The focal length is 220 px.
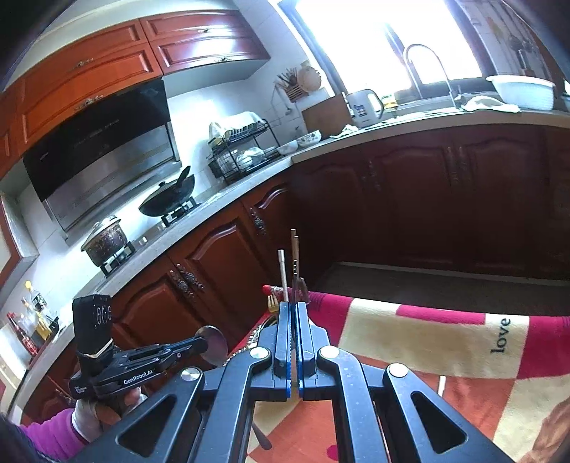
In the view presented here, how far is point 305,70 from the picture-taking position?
1.148m

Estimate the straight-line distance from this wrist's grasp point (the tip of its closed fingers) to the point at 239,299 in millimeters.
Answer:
886

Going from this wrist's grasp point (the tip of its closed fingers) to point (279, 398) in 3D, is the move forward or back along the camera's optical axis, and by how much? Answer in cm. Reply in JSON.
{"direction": "back", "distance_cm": 6.0}

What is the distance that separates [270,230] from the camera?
1.070 m

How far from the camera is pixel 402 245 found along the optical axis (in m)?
1.007

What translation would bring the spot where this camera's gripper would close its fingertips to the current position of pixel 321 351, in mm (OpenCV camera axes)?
(13, 2, -50)

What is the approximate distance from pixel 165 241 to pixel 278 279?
598 mm

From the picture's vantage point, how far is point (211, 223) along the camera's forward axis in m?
0.859

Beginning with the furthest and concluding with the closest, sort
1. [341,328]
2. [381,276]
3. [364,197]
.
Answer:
[381,276] → [364,197] → [341,328]

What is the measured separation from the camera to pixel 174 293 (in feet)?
2.519

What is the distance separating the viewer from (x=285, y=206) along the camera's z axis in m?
1.124

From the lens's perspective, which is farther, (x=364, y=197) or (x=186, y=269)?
(x=364, y=197)

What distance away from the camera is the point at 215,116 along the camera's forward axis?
4.445 ft

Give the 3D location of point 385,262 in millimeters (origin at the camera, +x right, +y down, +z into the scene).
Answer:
(558, 55, 1152)

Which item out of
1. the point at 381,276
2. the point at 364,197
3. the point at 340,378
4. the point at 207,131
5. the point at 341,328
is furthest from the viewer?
the point at 207,131

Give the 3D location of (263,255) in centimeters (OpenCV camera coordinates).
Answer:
(-11.0, 1.4, 104.9)

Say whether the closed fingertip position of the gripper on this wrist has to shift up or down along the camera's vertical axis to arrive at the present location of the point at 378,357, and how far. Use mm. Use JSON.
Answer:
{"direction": "down", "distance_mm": 143}

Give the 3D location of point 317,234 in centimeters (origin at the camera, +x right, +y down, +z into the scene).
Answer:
(18.8, -10.8, 131.4)

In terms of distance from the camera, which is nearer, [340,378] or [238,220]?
[340,378]

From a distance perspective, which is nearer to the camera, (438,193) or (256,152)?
(438,193)

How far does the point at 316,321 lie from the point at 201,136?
1447mm

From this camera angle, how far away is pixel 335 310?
16.48 inches

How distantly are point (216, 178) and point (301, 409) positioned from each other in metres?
1.451

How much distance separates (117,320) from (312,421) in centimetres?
74.3

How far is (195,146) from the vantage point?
1287 mm

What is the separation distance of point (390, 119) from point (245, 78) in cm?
129.9

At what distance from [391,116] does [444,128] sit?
59.6 cm
